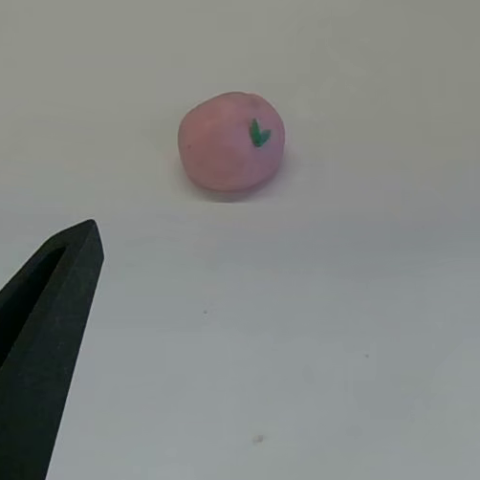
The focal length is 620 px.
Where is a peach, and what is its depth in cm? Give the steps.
Position in the image: (231, 142)
Edge pixels: (180, 162), (284, 127)
Apparent size = √((284 - 180)² + (162 - 127)²) = 110 px
Real size ≈ 6.3 cm
Distance = focal length · real size / apparent size = 620 · 6.3 / 110 = 35.5 cm
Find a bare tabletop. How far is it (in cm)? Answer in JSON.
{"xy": [335, 375], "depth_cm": 28.3}
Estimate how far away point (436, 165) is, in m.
0.39
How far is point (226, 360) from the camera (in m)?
0.28
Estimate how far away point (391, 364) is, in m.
0.29
